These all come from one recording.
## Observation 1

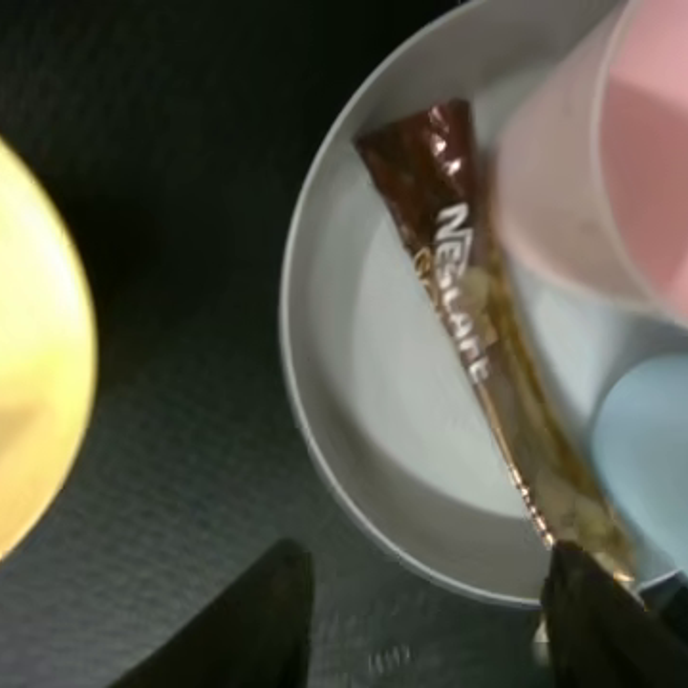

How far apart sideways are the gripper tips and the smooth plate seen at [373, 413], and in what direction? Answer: Left 16 millimeters.
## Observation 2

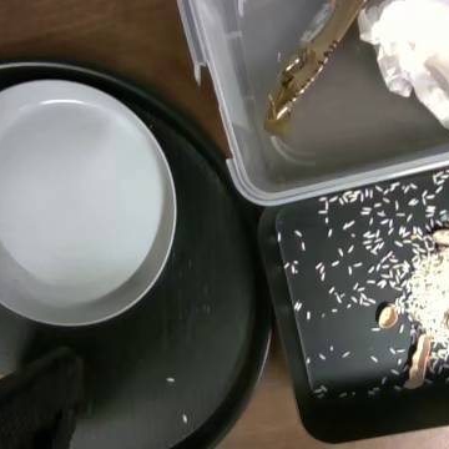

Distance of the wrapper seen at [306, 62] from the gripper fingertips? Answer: 231 millimeters.
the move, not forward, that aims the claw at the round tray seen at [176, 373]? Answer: Left 81 millimeters and down 184 millimeters.
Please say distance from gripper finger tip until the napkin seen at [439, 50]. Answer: 244 millimeters.
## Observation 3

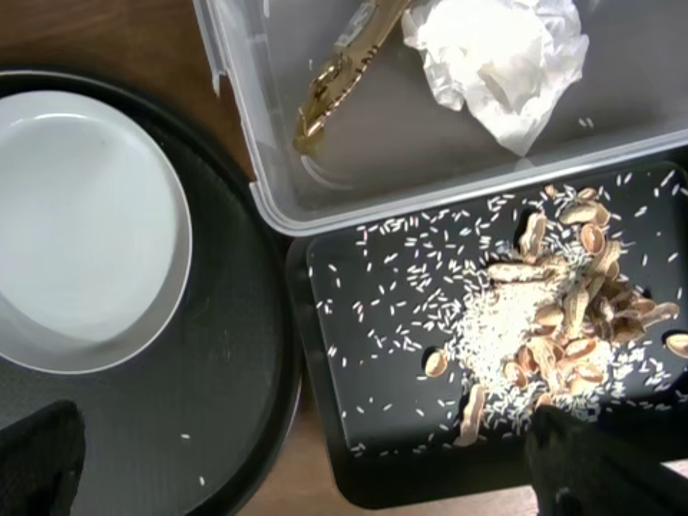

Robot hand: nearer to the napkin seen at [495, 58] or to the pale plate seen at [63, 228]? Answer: The napkin.
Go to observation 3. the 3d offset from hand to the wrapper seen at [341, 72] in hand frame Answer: Right 22 millimeters, up 57 millimeters and forward 221 millimeters.
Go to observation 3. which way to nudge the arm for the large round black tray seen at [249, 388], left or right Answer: Left.
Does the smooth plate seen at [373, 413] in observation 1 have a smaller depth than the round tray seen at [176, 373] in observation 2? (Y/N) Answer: Y.
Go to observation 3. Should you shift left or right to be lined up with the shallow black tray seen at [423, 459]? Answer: Right.
